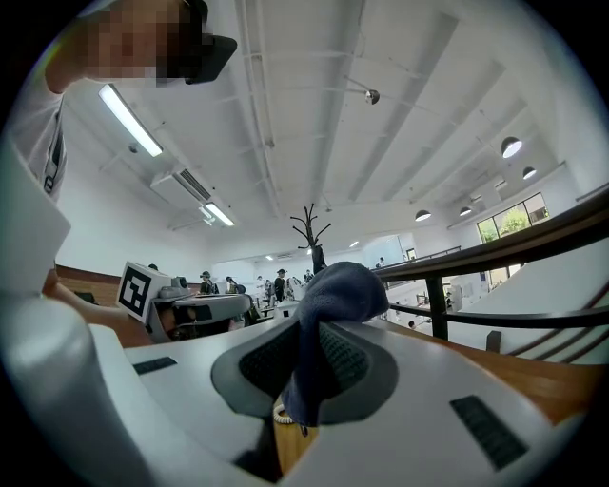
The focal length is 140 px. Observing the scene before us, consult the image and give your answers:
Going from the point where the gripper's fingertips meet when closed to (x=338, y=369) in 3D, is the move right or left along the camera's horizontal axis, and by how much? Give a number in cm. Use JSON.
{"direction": "right", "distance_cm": 2.8}

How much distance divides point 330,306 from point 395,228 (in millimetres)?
6872

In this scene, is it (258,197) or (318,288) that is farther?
(258,197)

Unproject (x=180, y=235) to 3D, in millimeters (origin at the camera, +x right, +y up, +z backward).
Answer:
(-4518, 434, -4243)

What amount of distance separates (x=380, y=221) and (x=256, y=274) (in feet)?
18.81

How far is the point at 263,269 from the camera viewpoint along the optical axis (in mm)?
5817

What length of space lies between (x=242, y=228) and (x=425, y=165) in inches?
289.72

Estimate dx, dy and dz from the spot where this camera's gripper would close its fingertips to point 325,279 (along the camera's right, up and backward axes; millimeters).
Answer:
(24, 27, -8)

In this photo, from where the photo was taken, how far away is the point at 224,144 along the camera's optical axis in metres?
2.65

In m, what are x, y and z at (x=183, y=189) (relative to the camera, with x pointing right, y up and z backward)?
(-2.978, 1.408, -2.754)

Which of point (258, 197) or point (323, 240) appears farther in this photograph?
point (323, 240)

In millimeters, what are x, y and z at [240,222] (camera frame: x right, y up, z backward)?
(-2699, 1049, -5635)

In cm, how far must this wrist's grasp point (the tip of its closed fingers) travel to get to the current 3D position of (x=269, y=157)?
398.3

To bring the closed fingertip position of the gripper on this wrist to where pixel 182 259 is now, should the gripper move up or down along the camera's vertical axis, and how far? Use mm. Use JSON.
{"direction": "down", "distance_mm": 364}

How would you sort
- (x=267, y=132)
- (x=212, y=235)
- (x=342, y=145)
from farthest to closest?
1. (x=212, y=235)
2. (x=342, y=145)
3. (x=267, y=132)

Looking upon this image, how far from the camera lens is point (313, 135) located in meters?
3.00

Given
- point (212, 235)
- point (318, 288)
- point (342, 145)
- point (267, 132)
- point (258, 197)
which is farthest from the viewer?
point (212, 235)

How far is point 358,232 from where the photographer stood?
5722 millimetres

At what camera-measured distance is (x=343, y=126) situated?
2838 mm

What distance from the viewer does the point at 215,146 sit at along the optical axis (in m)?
2.62

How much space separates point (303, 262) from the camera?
6.00 metres

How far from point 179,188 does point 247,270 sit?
12.878 feet

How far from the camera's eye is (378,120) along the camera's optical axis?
2656 millimetres

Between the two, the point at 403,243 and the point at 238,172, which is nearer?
the point at 238,172

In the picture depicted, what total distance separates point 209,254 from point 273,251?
2.84 m

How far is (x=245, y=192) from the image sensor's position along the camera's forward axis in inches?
170.02

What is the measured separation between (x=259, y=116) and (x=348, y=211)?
183.00 inches
